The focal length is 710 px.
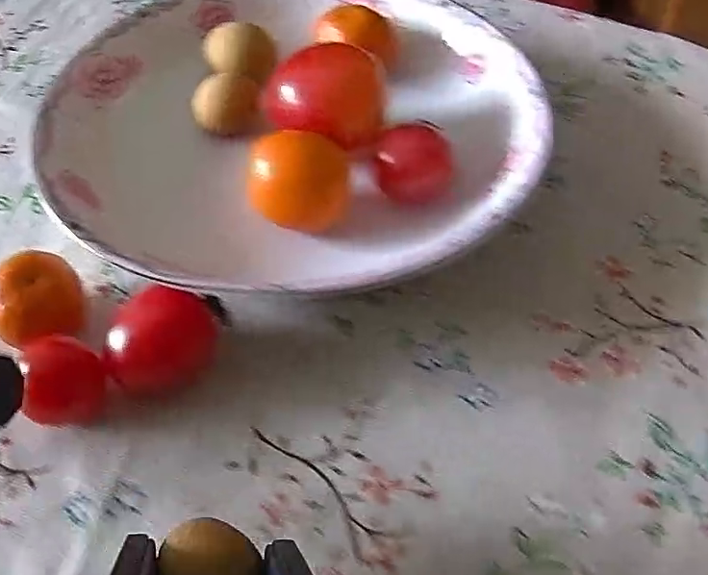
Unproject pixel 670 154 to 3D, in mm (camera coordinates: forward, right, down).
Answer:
(279, 134, -58)

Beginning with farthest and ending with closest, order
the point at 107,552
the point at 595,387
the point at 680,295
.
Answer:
the point at 680,295, the point at 595,387, the point at 107,552

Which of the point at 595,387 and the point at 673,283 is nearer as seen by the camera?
the point at 595,387

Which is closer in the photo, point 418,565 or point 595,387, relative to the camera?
point 418,565

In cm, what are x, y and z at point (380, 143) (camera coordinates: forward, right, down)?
(24.0, 1.0, -4.9)

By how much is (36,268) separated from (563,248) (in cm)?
17.7

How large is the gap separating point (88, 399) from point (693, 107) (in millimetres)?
283

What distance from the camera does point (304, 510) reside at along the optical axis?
19.0 centimetres

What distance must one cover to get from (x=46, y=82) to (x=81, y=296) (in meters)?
0.152

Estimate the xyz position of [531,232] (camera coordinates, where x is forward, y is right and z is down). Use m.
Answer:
(0.251, 0.064, -0.021)

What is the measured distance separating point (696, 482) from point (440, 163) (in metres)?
0.128

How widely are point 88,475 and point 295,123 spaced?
0.134m

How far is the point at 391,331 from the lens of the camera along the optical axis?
0.226 metres

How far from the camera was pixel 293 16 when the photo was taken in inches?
11.95

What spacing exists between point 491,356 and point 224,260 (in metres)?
0.090

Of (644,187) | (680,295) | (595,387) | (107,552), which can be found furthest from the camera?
(644,187)

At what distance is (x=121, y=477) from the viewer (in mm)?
194

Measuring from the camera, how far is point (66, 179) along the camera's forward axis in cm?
23.1

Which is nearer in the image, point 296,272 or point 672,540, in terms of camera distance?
point 672,540

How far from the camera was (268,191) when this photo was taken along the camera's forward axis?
22.5 cm

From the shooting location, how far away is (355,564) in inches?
7.10

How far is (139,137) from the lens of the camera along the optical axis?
26.7 cm

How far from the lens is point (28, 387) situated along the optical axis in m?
0.189
